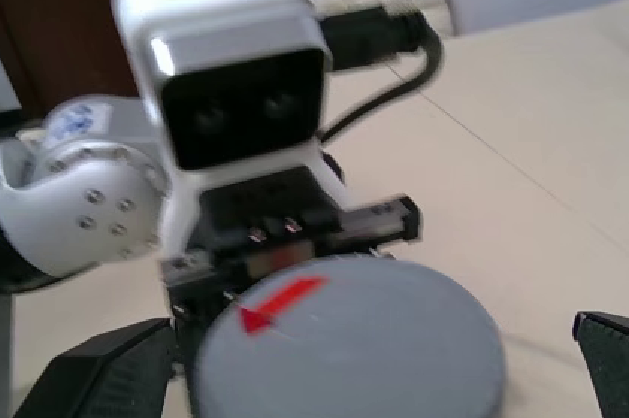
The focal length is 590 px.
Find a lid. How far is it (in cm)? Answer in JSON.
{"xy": [350, 412], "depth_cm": 8.7}
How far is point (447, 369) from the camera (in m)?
0.09
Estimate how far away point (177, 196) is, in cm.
17.7
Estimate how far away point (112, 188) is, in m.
0.22
